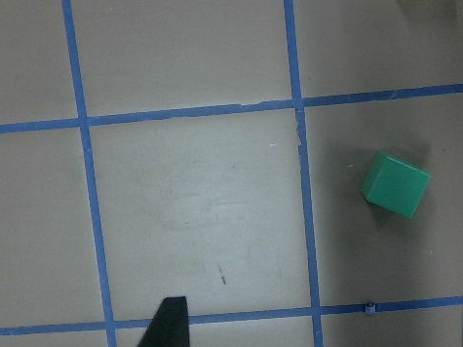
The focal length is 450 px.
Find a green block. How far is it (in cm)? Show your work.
Position in the image: (396, 184)
Edges: (368, 173), (421, 197)
Apparent size = √((421 − 368)² + (197 − 173)²) = 58 px
True size ≈ 5.8 cm
Depth = focal length × true size / apparent size = 450 × 5.8 / 58 = 45.0 cm
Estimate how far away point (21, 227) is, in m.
0.52
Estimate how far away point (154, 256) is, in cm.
51.6
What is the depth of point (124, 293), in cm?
52.2
